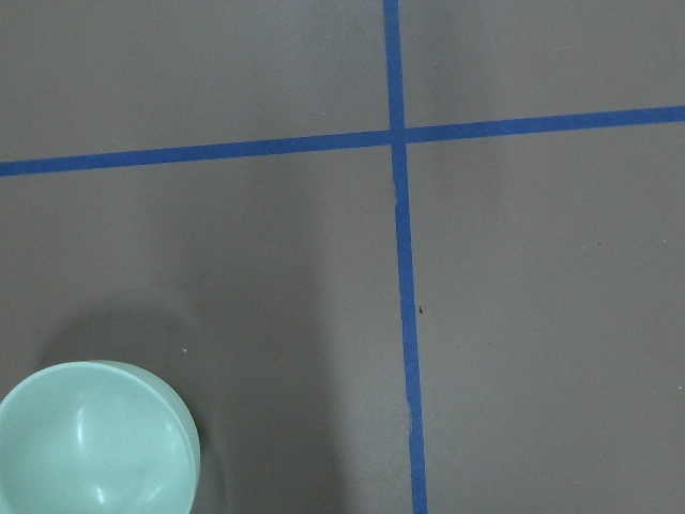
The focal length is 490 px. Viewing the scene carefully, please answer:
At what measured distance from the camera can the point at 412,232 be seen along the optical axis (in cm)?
33.8

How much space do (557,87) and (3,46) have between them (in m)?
0.384

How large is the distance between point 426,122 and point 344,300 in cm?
13.3

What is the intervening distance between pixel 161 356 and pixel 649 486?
1.154 ft

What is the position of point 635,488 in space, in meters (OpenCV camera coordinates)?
(0.202, 0.161, 0.339)

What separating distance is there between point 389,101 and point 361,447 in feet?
0.788

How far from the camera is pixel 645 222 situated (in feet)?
1.078

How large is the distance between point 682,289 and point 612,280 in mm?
46

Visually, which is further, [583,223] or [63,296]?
[63,296]

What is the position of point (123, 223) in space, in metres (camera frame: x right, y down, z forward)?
(-0.154, -0.023, 0.348)

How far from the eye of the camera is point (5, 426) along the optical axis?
30.7cm

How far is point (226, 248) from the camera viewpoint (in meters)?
0.345

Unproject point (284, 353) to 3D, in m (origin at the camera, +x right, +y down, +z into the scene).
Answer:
(-0.041, 0.069, 0.347)

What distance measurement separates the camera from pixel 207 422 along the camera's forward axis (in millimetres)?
352

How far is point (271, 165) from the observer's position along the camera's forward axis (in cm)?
34.1

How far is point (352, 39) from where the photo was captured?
333mm

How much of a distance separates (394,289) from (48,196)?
0.830 ft

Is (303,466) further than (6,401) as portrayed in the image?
Yes

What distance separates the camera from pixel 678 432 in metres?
0.335

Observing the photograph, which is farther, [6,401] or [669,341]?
[669,341]

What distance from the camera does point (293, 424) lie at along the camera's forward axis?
0.349 metres
